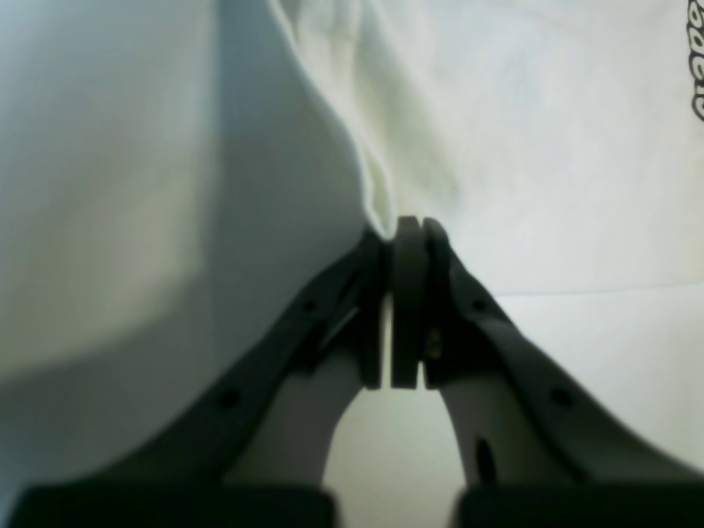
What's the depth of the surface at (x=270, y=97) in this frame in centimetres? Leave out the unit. 12.4
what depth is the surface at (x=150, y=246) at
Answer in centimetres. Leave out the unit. 11.1
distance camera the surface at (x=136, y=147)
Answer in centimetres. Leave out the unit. 11.1
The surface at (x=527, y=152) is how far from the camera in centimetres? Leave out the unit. 16.1
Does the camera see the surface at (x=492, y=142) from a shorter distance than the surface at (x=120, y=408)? No.
